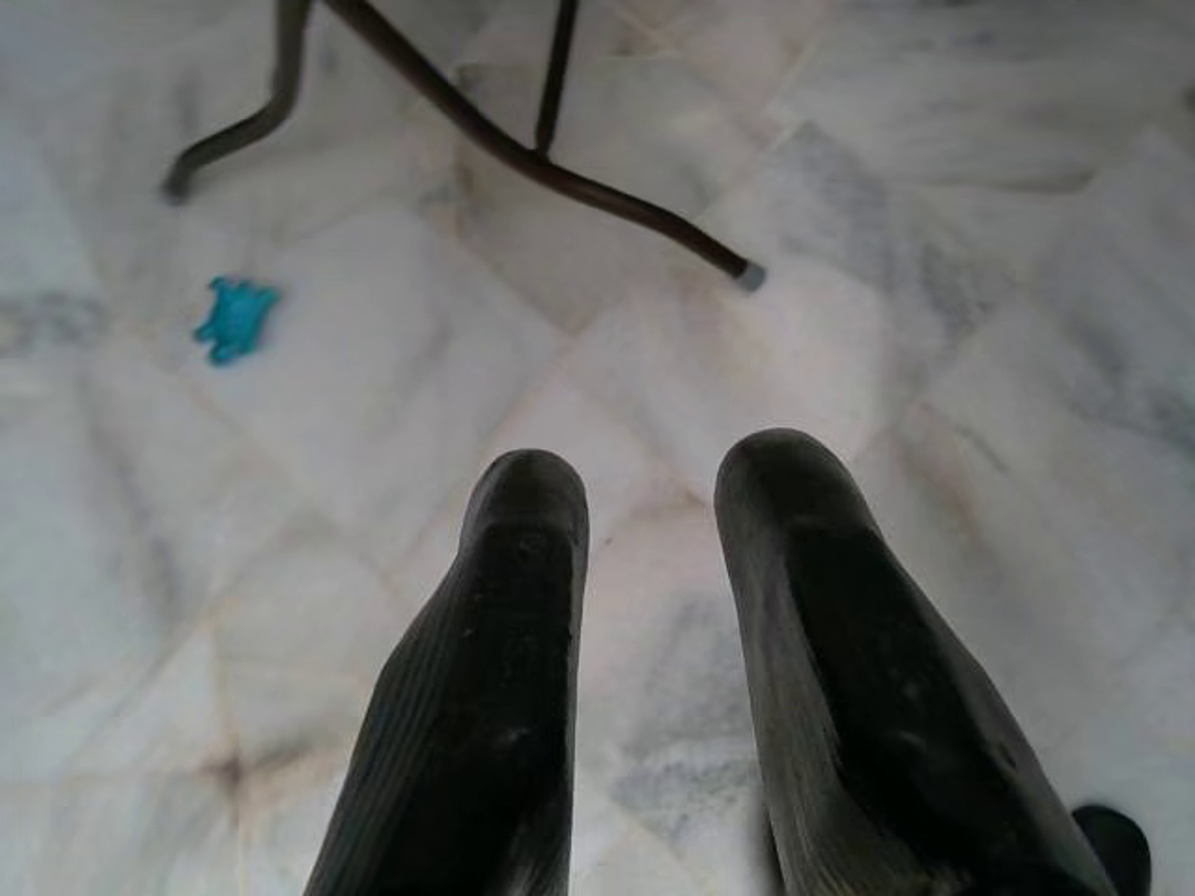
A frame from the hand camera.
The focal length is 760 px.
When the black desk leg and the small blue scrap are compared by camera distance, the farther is the small blue scrap.
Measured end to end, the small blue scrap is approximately 9.8 cm.
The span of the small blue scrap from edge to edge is 5.8 cm.
